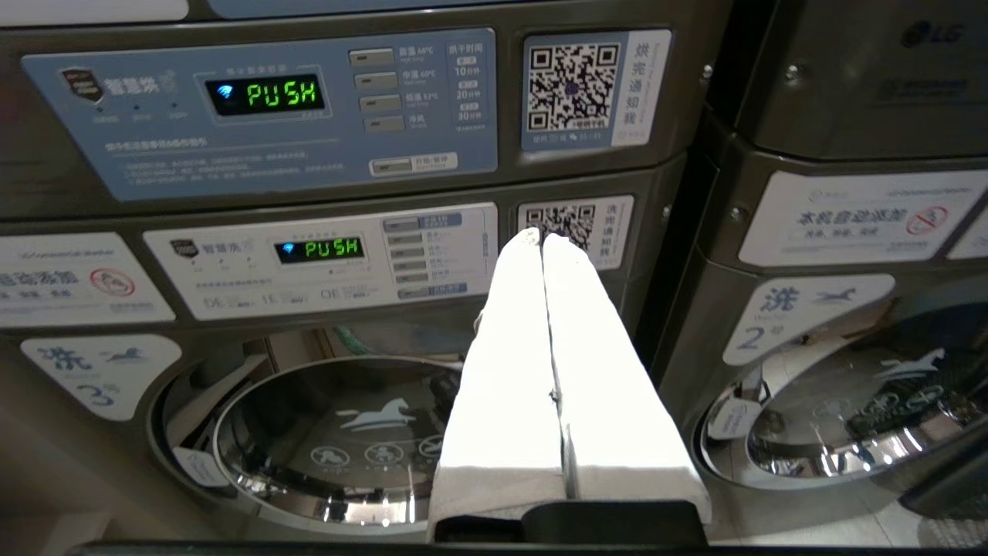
Grasp planning: width of the QR code sticker at [571, 68]?
Answer: Side to side, the width of the QR code sticker at [571, 68] is about 0.064 m.
How far back from the lens is the QR code sticker at [571, 68]?
Answer: The distance from the camera to the QR code sticker at [571, 68] is 0.355 m.
